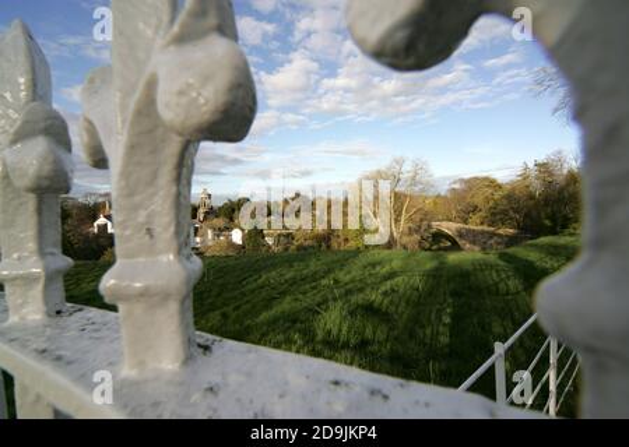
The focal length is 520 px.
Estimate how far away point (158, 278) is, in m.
1.367
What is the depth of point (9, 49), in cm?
169.3
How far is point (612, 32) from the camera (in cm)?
96.0
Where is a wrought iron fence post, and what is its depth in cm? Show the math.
Location: (552, 379)
Edges: (552, 416), (554, 338)
Apparent size = sqrt((554 - 552)**2 + (416 - 338)**2) = 78 px
True size ~ 51.4 cm
Distance from the camera = focal length * true size / apparent size = 520 * 51.4 / 78 = 342.7 cm
